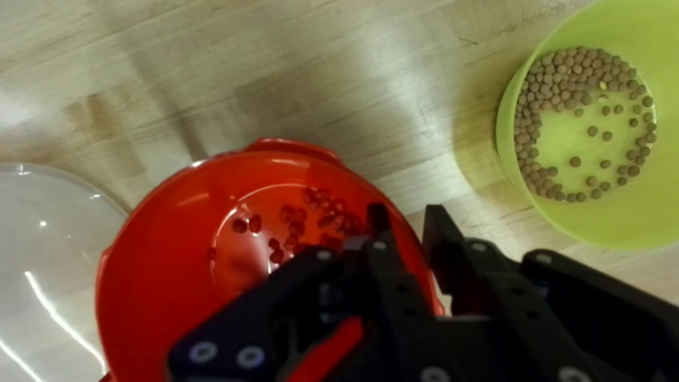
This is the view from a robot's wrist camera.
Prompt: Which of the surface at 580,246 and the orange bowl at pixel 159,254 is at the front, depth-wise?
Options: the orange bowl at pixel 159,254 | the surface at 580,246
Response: the orange bowl at pixel 159,254

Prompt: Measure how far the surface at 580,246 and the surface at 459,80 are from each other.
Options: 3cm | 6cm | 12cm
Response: 12cm

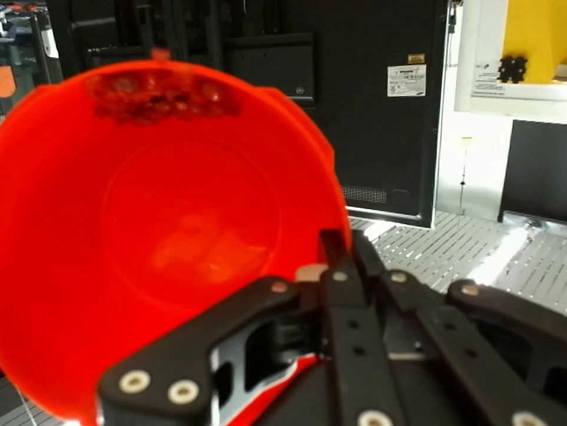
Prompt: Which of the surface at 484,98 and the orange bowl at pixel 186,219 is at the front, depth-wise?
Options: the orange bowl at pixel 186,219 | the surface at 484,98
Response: the orange bowl at pixel 186,219

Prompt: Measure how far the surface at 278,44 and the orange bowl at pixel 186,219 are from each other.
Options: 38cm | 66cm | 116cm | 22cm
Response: 116cm

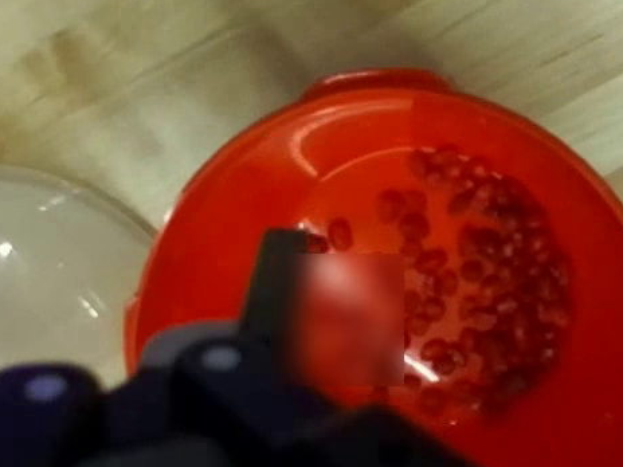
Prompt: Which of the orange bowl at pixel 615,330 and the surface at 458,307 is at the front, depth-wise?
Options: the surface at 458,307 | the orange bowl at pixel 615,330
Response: the orange bowl at pixel 615,330

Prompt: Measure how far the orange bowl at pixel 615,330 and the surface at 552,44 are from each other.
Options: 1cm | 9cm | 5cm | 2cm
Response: 9cm

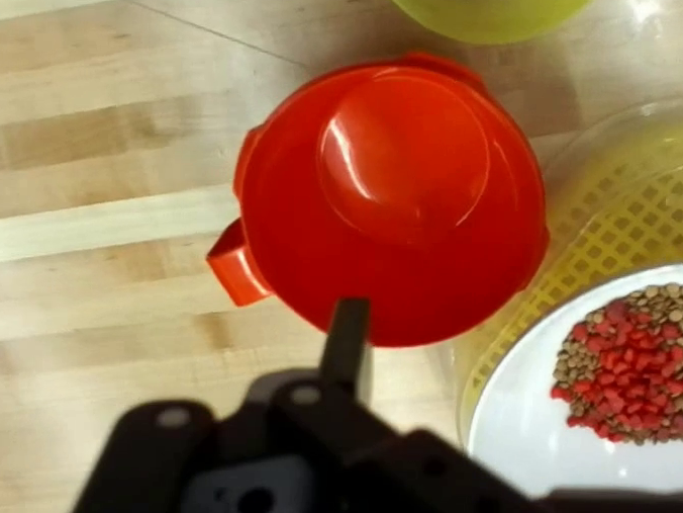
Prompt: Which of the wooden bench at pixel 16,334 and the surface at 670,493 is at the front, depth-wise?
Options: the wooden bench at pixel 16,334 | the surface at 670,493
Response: the surface at 670,493

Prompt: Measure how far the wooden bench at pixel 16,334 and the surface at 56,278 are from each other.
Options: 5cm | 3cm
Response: 5cm

